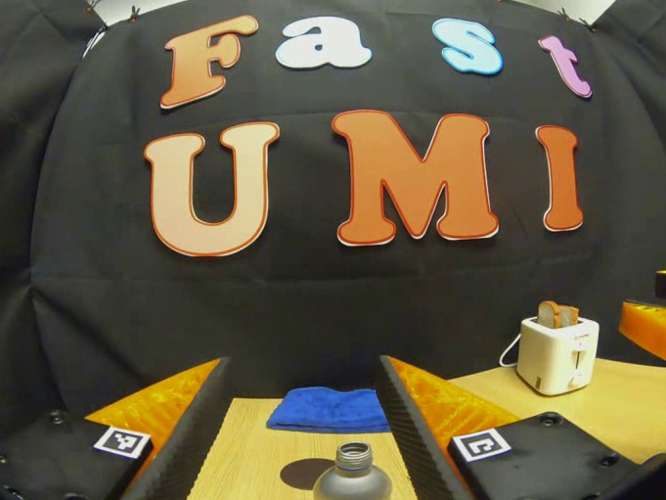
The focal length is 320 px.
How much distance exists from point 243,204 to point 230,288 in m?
0.176

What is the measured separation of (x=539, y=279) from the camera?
0.591 metres

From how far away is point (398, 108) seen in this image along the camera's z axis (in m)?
0.577

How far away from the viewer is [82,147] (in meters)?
0.506

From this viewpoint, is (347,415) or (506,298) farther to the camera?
(506,298)

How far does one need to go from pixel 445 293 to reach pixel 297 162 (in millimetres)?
408

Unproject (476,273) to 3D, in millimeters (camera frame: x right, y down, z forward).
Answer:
(303, 60, 610)

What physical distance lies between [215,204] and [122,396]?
0.541 metres

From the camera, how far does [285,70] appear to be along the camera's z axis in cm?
54.8

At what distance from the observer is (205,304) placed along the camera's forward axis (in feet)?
1.773

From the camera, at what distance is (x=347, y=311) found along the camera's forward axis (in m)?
0.574

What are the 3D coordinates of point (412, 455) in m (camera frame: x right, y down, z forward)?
(0.030, 0.082, 0.085)

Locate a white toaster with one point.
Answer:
[557,352]

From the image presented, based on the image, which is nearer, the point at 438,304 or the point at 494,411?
the point at 494,411

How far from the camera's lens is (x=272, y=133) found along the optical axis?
0.543 meters

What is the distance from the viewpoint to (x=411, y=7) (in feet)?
1.916

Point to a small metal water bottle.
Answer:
(351,499)

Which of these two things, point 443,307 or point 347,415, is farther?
point 443,307

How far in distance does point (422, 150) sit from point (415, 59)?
0.887ft
